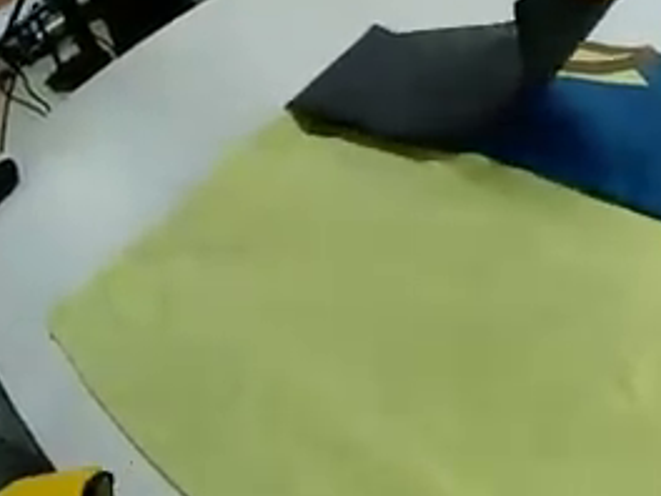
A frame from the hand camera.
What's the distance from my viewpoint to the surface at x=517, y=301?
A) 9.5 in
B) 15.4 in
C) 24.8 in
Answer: A)
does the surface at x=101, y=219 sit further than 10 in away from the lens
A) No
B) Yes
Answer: B)
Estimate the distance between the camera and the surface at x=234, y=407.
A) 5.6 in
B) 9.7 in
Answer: B)
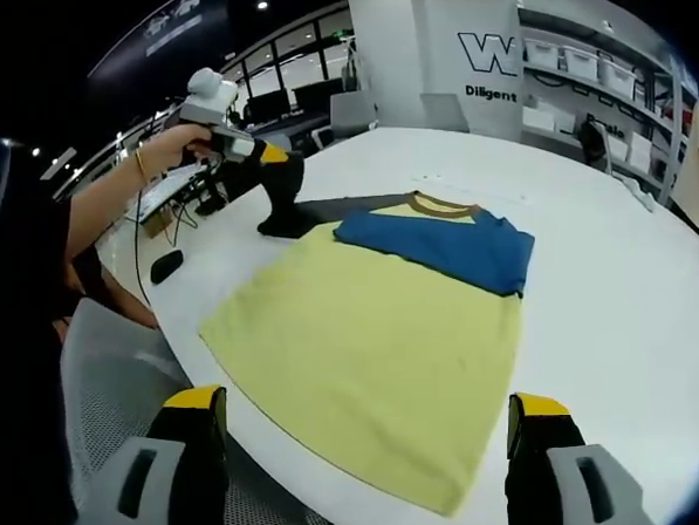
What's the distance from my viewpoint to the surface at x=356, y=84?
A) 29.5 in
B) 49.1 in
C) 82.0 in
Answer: C)
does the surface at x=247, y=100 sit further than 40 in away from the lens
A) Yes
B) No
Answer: A)
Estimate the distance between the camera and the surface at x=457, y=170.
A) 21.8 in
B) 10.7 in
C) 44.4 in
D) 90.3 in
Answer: A)
